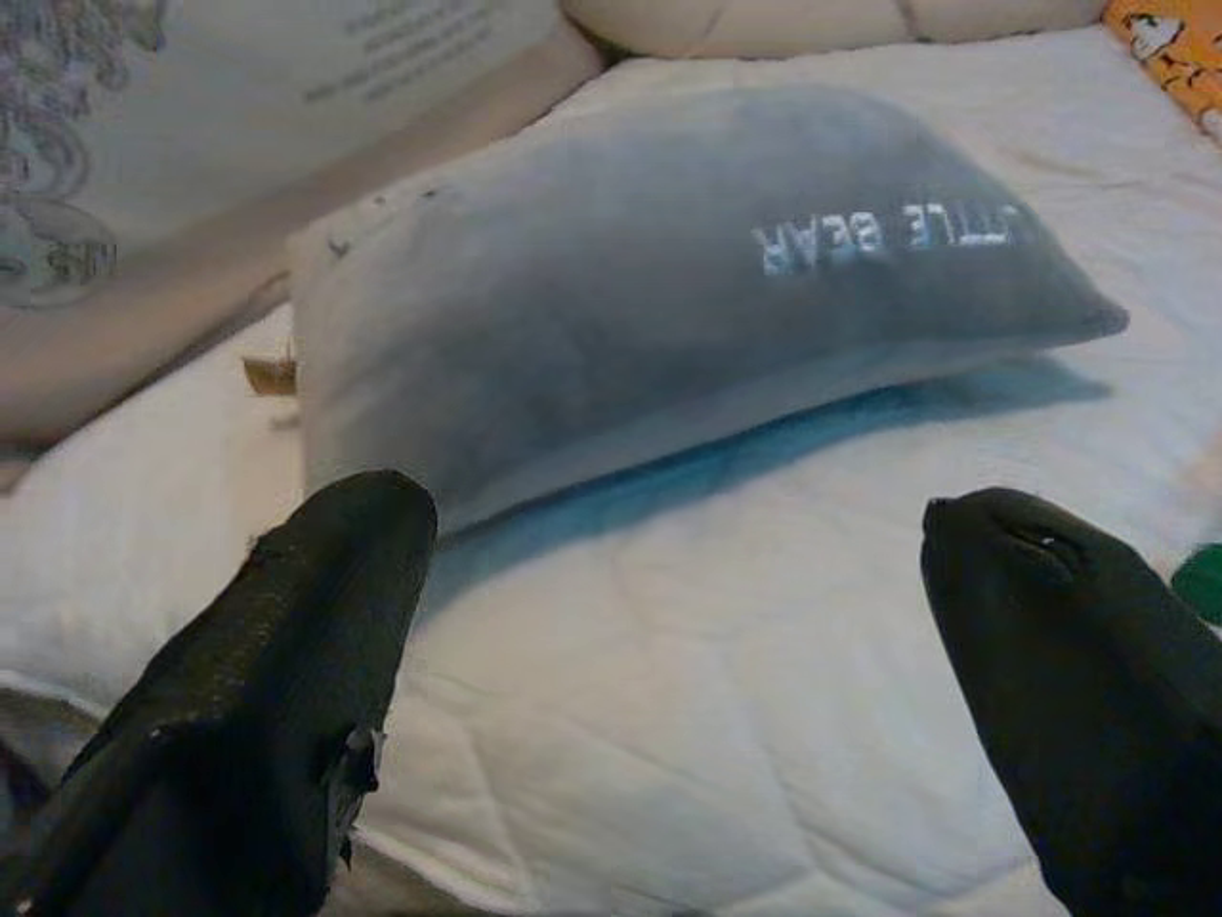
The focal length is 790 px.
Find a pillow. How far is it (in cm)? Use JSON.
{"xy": [600, 297], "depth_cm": 34.0}
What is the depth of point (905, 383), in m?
0.422
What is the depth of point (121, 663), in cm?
40.3
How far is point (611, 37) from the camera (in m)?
1.124
